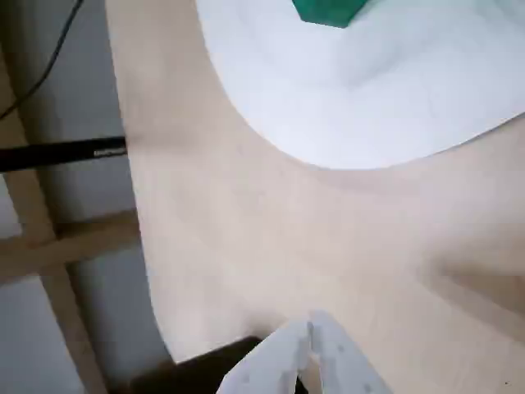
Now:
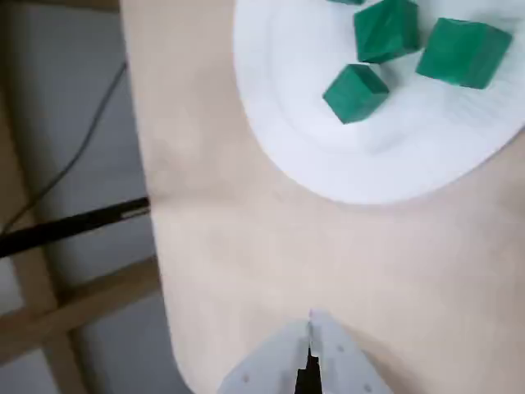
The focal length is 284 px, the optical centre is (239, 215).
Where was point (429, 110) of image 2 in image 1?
out of view
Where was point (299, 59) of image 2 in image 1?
out of view
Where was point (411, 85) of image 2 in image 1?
out of view
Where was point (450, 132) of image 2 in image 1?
out of view
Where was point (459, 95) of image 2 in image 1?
out of view
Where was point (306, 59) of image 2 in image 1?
out of view
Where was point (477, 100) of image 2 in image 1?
out of view
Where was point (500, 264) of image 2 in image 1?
out of view
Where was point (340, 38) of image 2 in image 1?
out of view
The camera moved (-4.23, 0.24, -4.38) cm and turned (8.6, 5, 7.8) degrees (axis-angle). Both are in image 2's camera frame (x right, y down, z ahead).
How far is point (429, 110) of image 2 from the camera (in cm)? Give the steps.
Same point in image 1: out of view, so can't triangulate
Depth by eye ≈ 12.4 cm
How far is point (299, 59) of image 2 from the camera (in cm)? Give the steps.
Same point in image 1: out of view, so can't triangulate
Depth by eye ≈ 16.1 cm
